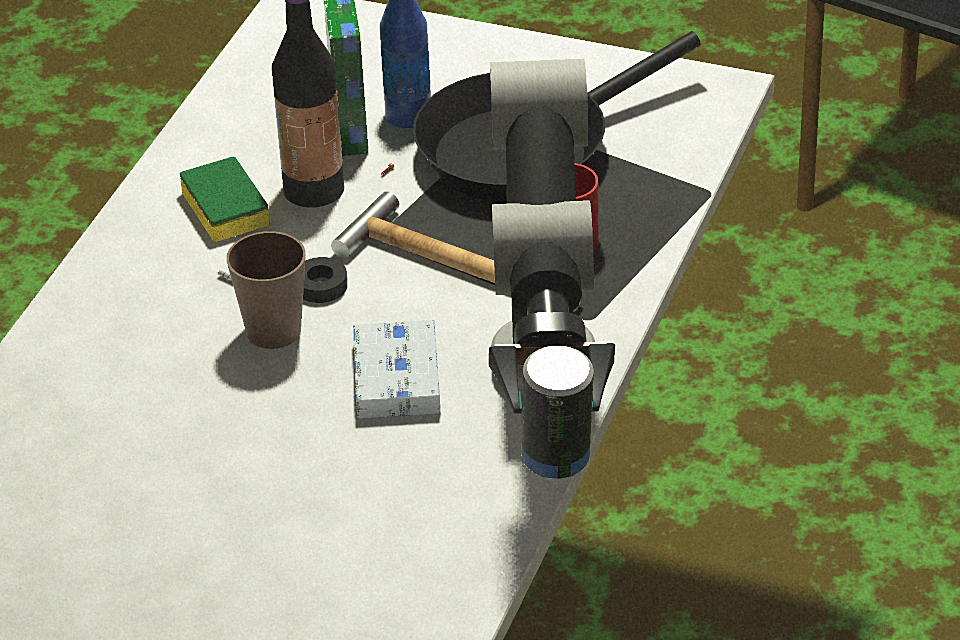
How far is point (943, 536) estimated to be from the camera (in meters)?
4.16

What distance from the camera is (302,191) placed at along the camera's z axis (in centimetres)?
344.6

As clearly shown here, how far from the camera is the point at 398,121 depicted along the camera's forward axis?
357.6cm

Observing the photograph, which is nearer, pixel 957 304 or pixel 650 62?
pixel 650 62

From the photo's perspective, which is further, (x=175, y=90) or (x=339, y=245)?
(x=175, y=90)

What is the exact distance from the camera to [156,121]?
5030 mm

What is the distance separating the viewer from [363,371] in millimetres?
3178

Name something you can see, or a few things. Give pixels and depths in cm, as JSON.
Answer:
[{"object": "box", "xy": [396, 369], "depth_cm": 317.9}, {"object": "cup", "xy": [269, 286], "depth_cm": 318.1}]

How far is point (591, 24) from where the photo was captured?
522.2 centimetres

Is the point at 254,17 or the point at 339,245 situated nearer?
the point at 339,245

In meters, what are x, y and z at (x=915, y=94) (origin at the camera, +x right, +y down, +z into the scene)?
(0.778, -0.403, 5.020)

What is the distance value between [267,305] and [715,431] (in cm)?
131.5

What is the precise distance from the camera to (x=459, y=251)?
3.34 meters

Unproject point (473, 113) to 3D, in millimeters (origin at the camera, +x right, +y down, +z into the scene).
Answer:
(-8, -264, 3588)

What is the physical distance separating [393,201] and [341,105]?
151mm

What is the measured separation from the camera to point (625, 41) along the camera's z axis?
5.18 meters

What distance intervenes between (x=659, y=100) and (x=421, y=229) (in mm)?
396

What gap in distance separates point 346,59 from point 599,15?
6.091 feet
